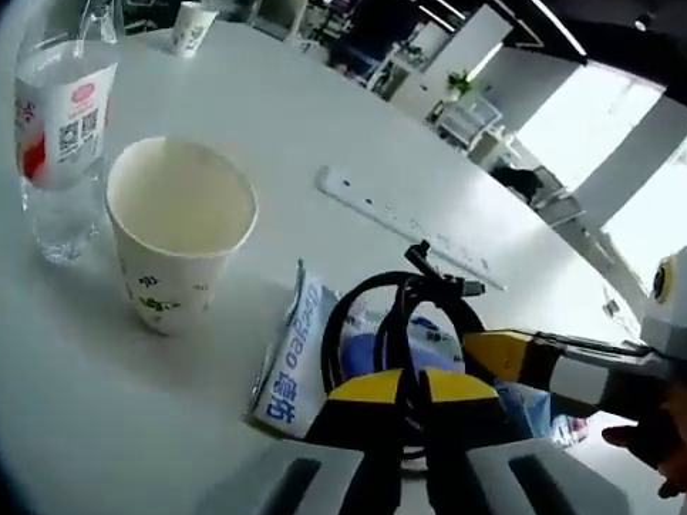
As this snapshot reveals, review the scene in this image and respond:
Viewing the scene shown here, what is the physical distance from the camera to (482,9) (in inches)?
136.03

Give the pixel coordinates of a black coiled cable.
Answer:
[383, 333]

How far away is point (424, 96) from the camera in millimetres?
2555

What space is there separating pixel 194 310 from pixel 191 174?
0.215ft

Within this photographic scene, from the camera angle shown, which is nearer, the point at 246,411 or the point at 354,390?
the point at 354,390

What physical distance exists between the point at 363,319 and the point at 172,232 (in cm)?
14.1

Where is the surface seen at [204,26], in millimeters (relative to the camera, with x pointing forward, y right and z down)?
(329, -240, -343)

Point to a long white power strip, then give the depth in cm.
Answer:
(403,228), 34.6 cm

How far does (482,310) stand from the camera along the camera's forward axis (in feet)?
1.049

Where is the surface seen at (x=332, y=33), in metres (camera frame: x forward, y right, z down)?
(2.540, -0.243, -2.320)

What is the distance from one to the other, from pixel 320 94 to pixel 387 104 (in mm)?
302

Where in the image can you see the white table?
(90, 362)

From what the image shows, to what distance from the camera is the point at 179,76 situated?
313 mm

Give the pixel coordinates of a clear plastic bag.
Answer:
[290, 354]

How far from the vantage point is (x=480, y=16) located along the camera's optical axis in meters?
3.563

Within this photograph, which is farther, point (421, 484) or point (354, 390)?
point (421, 484)

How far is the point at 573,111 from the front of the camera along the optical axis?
2.625 m

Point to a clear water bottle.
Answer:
(67,77)

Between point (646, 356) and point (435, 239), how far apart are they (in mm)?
293

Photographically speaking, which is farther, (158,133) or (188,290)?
(158,133)

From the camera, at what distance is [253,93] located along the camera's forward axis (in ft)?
1.259

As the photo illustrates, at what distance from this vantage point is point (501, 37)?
3.702 m

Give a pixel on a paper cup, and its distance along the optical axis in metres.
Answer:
[178, 229], 0.148 metres
